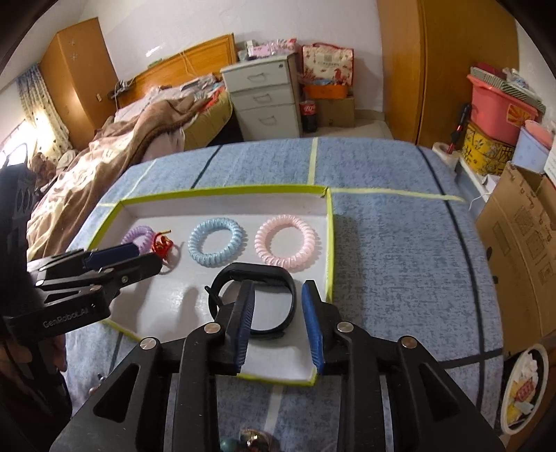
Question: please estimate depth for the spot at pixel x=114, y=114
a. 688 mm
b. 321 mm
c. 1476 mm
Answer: c

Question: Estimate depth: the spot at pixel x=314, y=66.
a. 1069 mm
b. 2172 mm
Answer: a

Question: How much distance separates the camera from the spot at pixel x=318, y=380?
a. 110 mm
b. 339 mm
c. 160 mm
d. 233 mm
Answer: a

